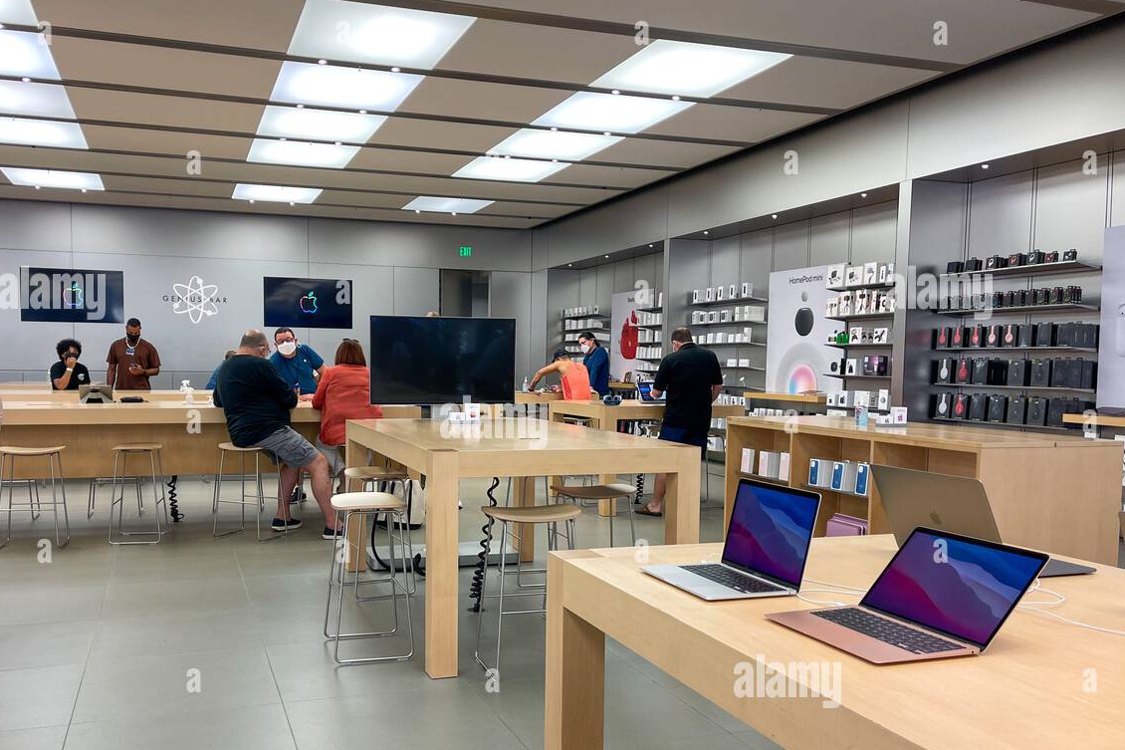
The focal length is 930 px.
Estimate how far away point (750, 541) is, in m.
2.01
